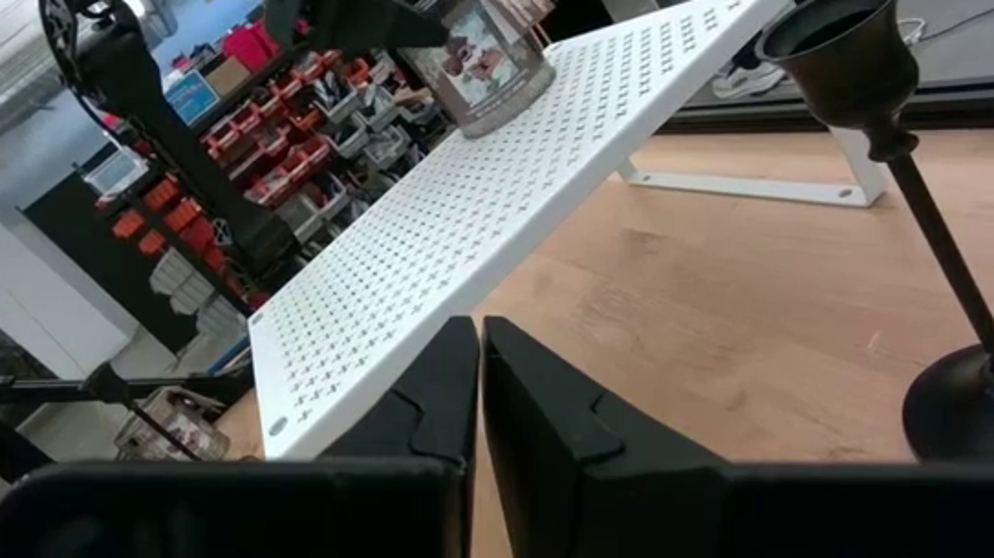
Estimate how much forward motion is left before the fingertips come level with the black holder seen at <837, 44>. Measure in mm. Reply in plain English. 51 mm more.
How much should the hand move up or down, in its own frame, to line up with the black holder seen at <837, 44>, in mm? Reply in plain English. I'd say 50 mm up.
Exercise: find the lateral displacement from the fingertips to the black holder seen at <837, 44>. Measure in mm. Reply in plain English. That's 89 mm right.
